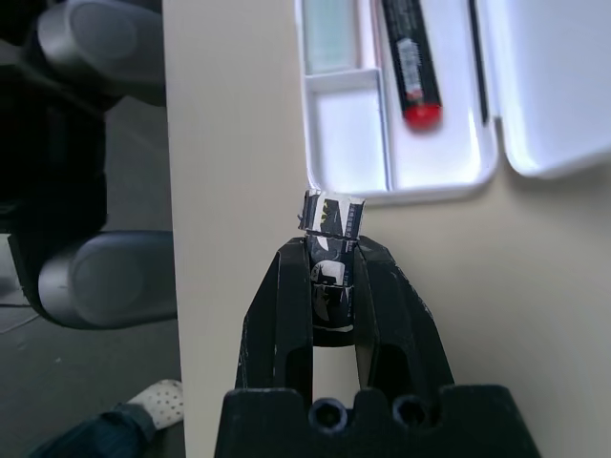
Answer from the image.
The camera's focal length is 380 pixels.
> In this photo, does the black-and-silver clip located at (330, 215) lie less than 0.048 metres from the point the shot was taken from?
no
> In this photo, does the spot at pixel (369, 333) lie less than 0.07 metres from the point the shot was taken from?
no
> In this photo, does the spot at pixel (189, 300) lie less than 0.3 metres from the point the shot was taken from?
yes
> In this photo, does the spot at pixel (407, 105) lie less than 0.11 metres from the point the shot was taken from?
no
> In this photo, does the spot at pixel (441, 110) lie less than 0.3 metres from the point the shot was taken from?
yes
> In this photo, does the spot at pixel (364, 351) lie less than 0.2 metres from the point the shot was taken from?
yes
> How far does the camera sit from the spot at pixel (137, 196), in m?
The spot at pixel (137, 196) sits about 0.976 metres away.
